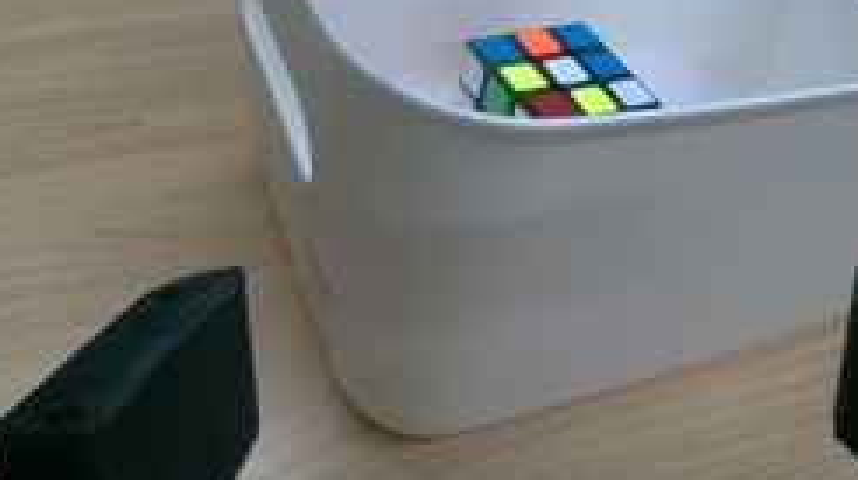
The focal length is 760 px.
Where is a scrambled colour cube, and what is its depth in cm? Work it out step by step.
Pixel: (541, 71)
Endpoints: (465, 76), (626, 65)
Apparent size = sqrt((626 - 465)^2 + (76 - 65)^2) = 161 px
True size: about 6.3 cm
Distance from the camera = focal length * true size / apparent size = 760 * 6.3 / 161 = 29.7 cm
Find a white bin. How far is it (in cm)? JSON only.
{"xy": [541, 257], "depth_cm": 17.3}
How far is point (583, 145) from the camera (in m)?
0.141
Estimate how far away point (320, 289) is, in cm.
22.0
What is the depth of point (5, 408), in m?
0.236
